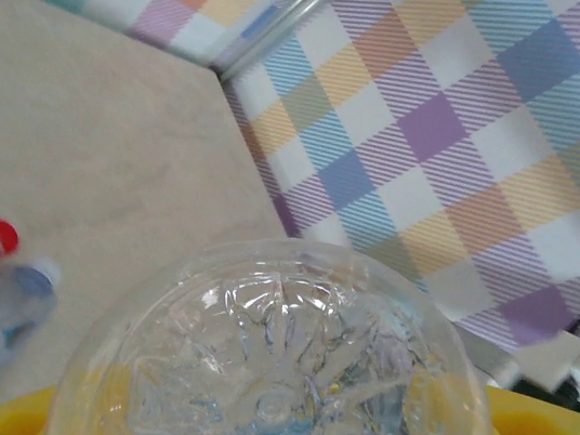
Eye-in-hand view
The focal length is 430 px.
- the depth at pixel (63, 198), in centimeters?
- 43.4 centimeters
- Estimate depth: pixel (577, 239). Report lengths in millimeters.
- 637 millimeters
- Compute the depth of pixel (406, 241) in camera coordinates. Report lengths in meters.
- 0.759 meters
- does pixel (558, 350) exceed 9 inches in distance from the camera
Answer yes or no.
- no
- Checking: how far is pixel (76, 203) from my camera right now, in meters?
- 0.443 meters
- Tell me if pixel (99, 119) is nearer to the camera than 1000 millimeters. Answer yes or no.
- yes
